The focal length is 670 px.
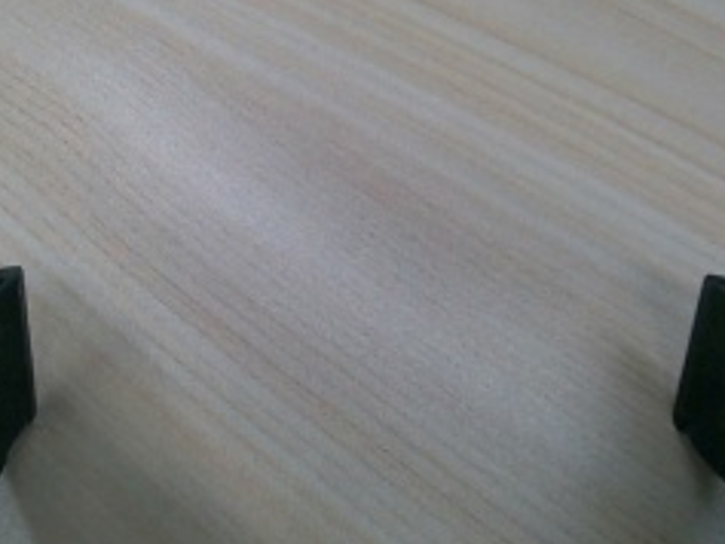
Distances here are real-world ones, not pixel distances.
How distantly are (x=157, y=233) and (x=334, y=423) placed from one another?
0.042m

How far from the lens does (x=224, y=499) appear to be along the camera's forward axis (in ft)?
0.299

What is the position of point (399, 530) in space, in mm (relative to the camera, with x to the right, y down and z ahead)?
(5, 35, 92)

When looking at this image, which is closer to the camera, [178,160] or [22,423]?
[22,423]

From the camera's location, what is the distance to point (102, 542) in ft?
0.285

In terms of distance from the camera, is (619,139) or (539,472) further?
(619,139)

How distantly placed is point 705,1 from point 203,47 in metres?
0.102

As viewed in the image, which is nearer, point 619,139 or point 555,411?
point 555,411

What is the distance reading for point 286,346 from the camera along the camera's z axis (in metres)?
0.101

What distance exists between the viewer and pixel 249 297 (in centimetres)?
10.3

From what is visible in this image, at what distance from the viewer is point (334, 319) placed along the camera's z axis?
104 mm

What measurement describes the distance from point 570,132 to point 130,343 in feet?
0.277

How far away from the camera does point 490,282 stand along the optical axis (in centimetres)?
10.9

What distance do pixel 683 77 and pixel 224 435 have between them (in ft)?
0.350

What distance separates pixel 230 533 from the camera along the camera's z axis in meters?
0.089

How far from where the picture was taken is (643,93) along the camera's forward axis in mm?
129

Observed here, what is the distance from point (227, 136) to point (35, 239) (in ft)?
0.122

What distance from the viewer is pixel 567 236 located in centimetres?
11.4

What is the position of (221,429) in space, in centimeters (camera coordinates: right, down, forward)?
(-2.0, 2.3, 9.5)

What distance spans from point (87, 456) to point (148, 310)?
0.023 meters

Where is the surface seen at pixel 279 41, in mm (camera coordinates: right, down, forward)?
(-16, -44, 125)
